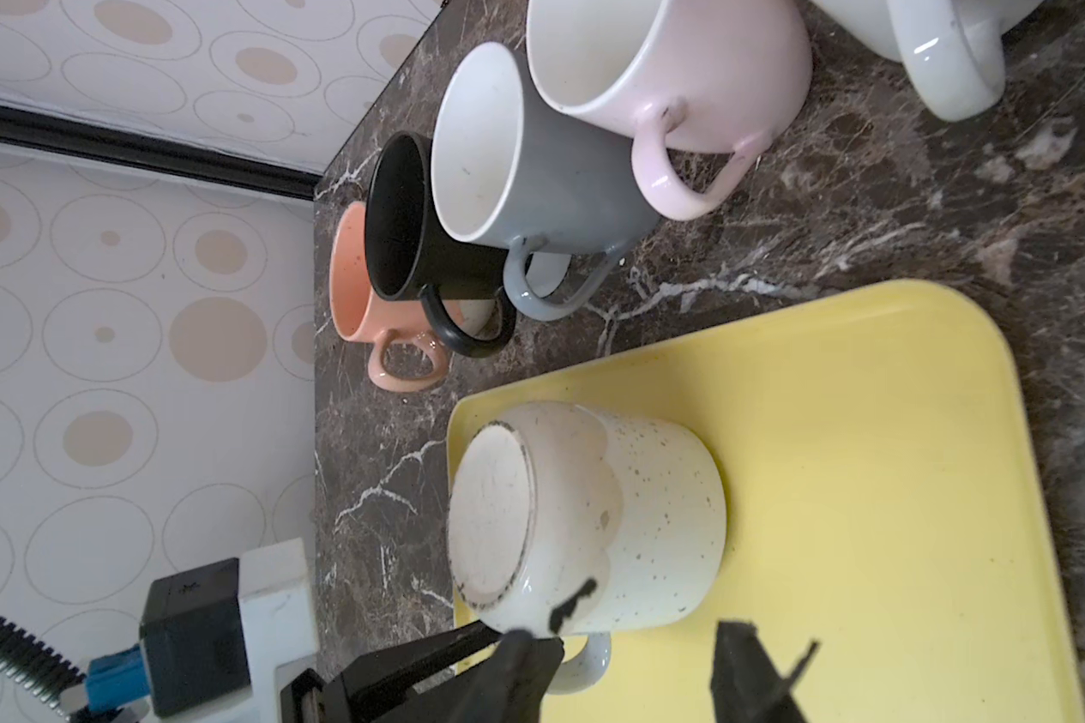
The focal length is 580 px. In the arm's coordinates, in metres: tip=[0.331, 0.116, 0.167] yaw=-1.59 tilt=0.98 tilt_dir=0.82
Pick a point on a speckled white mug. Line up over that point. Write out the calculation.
Speckled white mug: pixel (585, 527)
Going straight down, the gripper lands at: (952, 522)
Error right in the image ≈ -0.091 m
Error up in the image ≈ -0.003 m
Image right, in the arm's axes = (cos(yaw), sin(yaw)) = (cos(-1.59), sin(-1.59)) = (-0.019, -1.000)
Image up, in the arm's axes = (-sin(yaw), cos(yaw)) = (1.000, -0.019)
Move = error right × image right + error up × image up = -0.091 × (-0.019, -1.000) + (-0.003) × (1.000, -0.019) = (-0.001, 0.091) m
Goal = tip + move = (0.331, 0.116) + (-0.001, 0.091) = (0.330, 0.207) m
Length of the move = √((-0.001)² + 0.091²) = 0.091 m
Lined up to begin with (within 0.02 m)? 0.091 ≥ 0.02, so no
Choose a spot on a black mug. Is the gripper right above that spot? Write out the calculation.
Black mug: pixel (418, 265)
Going straight down, the gripper lands at: (952, 522)
Error right in the image ≈ -0.213 m
Error up in the image ≈ 0.104 m
Image right, in the arm's axes = (cos(yaw), sin(yaw)) = (cos(-1.59), sin(-1.59)) = (-0.019, -1.000)
Image up, in the arm's axes = (-sin(yaw), cos(yaw)) = (1.000, -0.019)
Move = error right × image right + error up × image up = -0.213 × (-0.019, -1.000) + 0.104 × (1.000, -0.019) = (0.108, 0.211) m
Goal = tip + move = (0.331, 0.116) + (0.108, 0.211) = (0.439, 0.327) m
Length of the move = √(0.108² + 0.211²) = 0.237 m
Lined up (within 0.02 m)? 0.237 ≥ 0.02, so no
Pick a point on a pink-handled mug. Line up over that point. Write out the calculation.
Pink-handled mug: pixel (665, 29)
Going straight down, the gripper lands at: (952, 522)
Error right in the image ≈ -0.038 m
Error up in the image ≈ 0.144 m
Image right, in the arm's axes = (cos(yaw), sin(yaw)) = (cos(-1.59), sin(-1.59)) = (-0.019, -1.000)
Image up, in the arm's axes = (-sin(yaw), cos(yaw)) = (1.000, -0.019)
Move = error right × image right + error up × image up = -0.038 × (-0.019, -1.000) + 0.144 × (1.000, -0.019) = (0.145, 0.035) m
Goal = tip + move = (0.331, 0.116) + (0.145, 0.035) = (0.476, 0.151) m
Length of the move = √(0.145² + 0.035²) = 0.149 m
Lined up to begin with (within 0.02 m)? 0.149 ≥ 0.02, so no
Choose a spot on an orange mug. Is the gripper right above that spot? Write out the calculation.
Orange mug: pixel (367, 319)
Going straight down, the gripper lands at: (952, 522)
Error right in the image ≈ -0.309 m
Error up in the image ≈ 0.088 m
Image right, in the arm's axes = (cos(yaw), sin(yaw)) = (cos(-1.59), sin(-1.59)) = (-0.019, -1.000)
Image up, in the arm's axes = (-sin(yaw), cos(yaw)) = (1.000, -0.019)
Move = error right × image right + error up × image up = -0.309 × (-0.019, -1.000) + 0.088 × (1.000, -0.019) = (0.094, 0.307) m
Goal = tip + move = (0.331, 0.116) + (0.094, 0.307) = (0.425, 0.423) m
Length of the move = √(0.094² + 0.307²) = 0.321 m
Lined up (within 0.02 m)? 0.321 ≥ 0.02, so no
